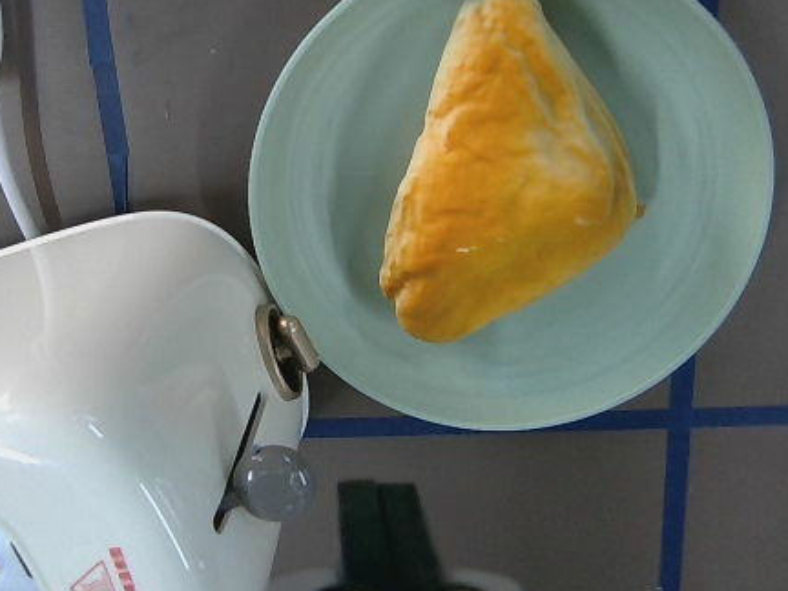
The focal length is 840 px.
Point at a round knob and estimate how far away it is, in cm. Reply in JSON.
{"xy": [270, 476], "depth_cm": 24.5}
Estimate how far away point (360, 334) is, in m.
0.369
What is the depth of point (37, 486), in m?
0.225
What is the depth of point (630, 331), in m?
0.354
